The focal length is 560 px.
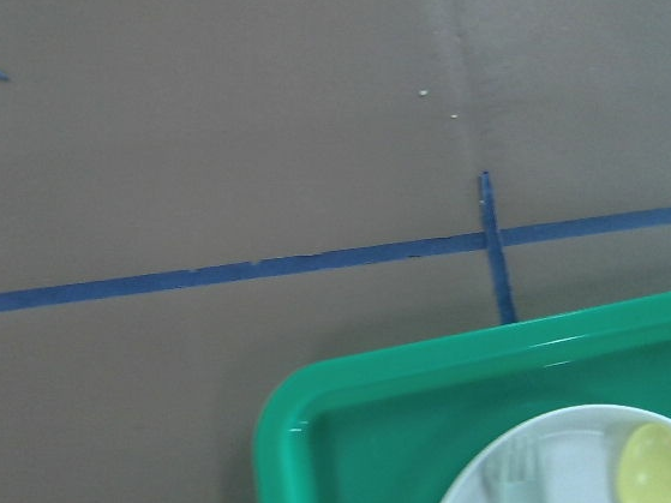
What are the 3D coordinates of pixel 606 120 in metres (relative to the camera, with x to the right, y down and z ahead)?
(0.165, -0.080, 0.344)

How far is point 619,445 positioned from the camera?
0.29 m

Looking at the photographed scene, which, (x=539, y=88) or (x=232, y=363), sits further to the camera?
(x=539, y=88)

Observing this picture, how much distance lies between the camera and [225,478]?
27.8 cm

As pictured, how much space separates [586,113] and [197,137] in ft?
0.77

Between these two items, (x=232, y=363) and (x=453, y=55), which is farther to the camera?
(x=453, y=55)

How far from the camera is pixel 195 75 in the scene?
1.054ft

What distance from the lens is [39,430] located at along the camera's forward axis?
273mm

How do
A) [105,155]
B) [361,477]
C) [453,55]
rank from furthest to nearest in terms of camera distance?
[453,55] > [105,155] > [361,477]

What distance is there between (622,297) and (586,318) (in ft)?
0.19

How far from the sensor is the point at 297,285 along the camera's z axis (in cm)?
30.3

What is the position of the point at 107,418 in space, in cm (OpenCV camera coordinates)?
(-11.5, 8.4, 27.8)

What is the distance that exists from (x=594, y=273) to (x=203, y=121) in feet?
0.79

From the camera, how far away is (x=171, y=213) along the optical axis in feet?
0.99

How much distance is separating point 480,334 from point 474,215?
3.14 inches

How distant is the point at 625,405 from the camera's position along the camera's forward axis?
0.31 metres

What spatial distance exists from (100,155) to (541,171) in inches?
10.00

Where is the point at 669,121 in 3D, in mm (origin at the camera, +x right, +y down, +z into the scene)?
(205, -80, 349)

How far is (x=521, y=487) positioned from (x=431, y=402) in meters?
0.06

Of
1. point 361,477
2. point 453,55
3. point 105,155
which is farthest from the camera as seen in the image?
point 453,55

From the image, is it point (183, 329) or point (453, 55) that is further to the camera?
point (453, 55)

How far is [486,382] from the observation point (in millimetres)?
299

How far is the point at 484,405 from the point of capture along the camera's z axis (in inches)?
11.67
